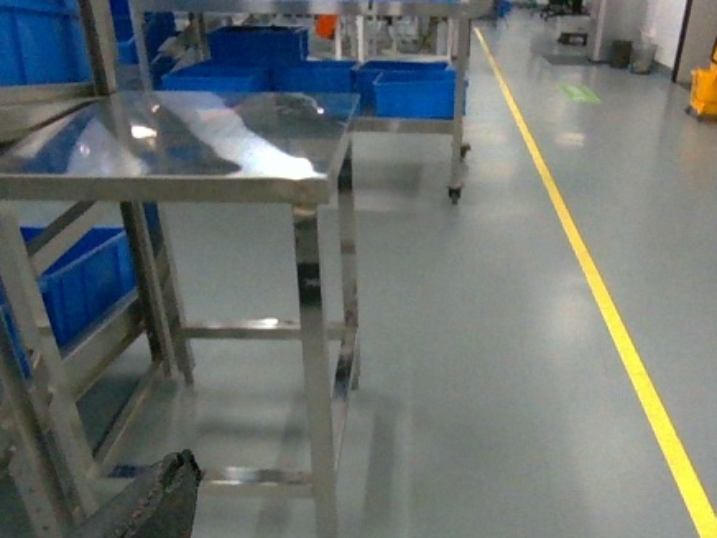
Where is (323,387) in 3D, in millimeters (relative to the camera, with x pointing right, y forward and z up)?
(-59, 1106, -201)

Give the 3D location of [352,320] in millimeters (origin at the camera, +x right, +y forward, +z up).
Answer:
(-14, 1716, -135)

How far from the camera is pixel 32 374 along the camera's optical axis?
117.1 centimetres

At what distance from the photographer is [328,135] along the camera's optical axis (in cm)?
117.8

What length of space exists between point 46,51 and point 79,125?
0.281 metres

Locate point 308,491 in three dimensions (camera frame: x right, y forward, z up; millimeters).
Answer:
(-95, 1227, -422)

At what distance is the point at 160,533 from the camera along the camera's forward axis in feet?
0.277

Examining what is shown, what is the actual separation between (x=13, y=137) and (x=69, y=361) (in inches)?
19.07

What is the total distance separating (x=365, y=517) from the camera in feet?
4.542

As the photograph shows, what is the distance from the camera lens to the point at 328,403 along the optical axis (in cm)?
112.4

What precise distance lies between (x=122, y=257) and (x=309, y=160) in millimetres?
948

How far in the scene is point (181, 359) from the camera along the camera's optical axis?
182.0 centimetres

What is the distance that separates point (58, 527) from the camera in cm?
125.6

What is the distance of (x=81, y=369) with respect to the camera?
1.477 metres

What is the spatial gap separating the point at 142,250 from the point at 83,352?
0.301 metres

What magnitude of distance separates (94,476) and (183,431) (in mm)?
412

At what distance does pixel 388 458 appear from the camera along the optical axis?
155.4 cm
